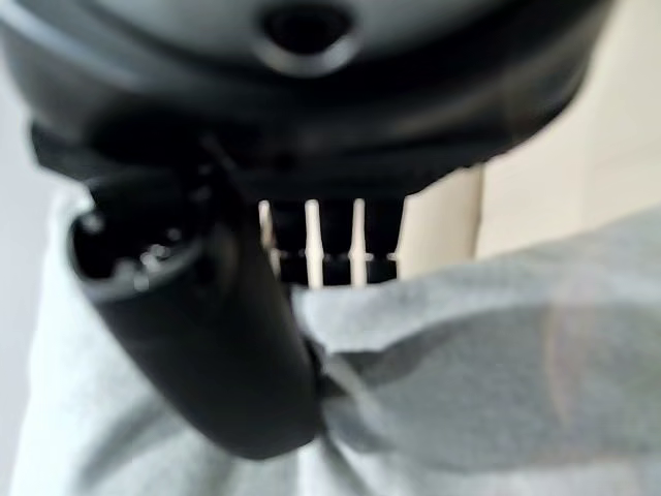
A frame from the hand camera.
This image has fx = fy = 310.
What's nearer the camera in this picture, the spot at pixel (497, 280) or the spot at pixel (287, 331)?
The spot at pixel (287, 331)
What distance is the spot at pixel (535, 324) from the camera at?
Approx. 0.119 m
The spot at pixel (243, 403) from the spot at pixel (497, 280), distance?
Approx. 0.109 m
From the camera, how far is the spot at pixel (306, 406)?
Approx. 0.098 m
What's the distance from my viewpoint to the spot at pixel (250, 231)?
Approx. 0.064 m
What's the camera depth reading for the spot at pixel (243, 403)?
Approx. 0.080 m
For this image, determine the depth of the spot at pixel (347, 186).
Approx. 0.068 m
